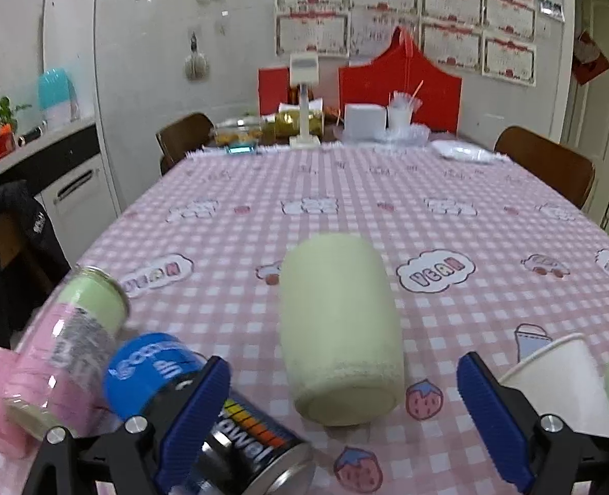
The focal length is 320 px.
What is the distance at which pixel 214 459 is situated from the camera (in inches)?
3.99

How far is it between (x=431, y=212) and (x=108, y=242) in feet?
1.505

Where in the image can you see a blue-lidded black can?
(217, 432)

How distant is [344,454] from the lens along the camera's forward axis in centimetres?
15.7

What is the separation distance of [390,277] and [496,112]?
124.5 cm

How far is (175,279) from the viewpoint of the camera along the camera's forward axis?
0.311 meters

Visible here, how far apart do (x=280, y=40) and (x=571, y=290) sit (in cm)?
120.0

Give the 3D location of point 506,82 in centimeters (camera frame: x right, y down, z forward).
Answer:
(83.1, -73.5, 101.9)

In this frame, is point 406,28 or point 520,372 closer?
point 520,372

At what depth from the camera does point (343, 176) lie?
549mm

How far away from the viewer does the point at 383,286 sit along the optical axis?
0.616 feet

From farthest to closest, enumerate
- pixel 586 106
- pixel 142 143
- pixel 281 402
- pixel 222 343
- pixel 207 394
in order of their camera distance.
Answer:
pixel 586 106 → pixel 142 143 → pixel 222 343 → pixel 281 402 → pixel 207 394

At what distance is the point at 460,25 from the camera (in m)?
0.924

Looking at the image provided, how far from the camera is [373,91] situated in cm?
93.4

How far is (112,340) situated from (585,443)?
0.274 meters

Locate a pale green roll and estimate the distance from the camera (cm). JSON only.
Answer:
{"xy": [340, 329], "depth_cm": 15.6}

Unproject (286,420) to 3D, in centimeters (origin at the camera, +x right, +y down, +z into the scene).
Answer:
(-1.4, 10.8, 18.0)

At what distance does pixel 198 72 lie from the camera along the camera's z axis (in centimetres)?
108.6

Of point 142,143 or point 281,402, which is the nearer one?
point 281,402
